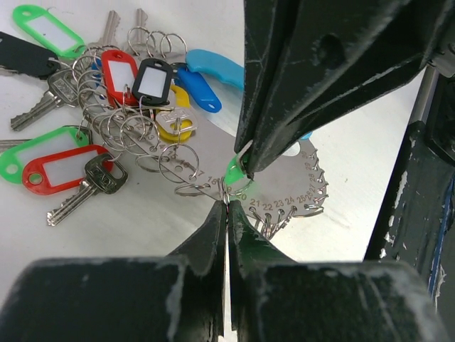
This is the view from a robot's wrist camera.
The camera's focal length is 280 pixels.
**Suppose this photo were printed on window glass so it reads correctly from indoors. Seen from indoors, is the green tag located at (32, 18) to the left or right of the blue handle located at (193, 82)?**
left

**Is this statement false or true: the green tag located at (32, 18) is not to the left of the blue handle?**
false

